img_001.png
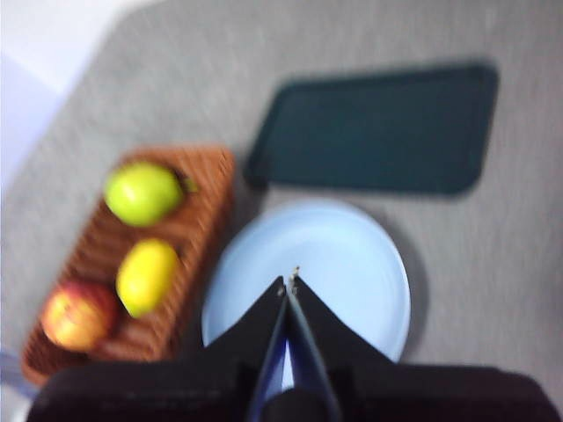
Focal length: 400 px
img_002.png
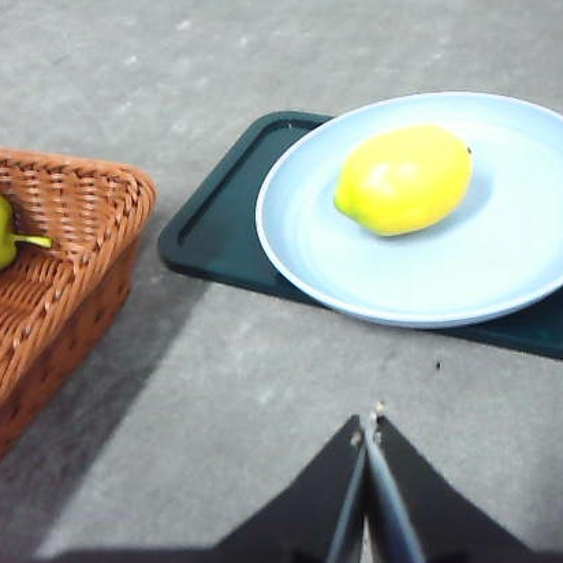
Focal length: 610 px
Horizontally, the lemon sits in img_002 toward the right.
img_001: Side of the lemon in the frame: left.
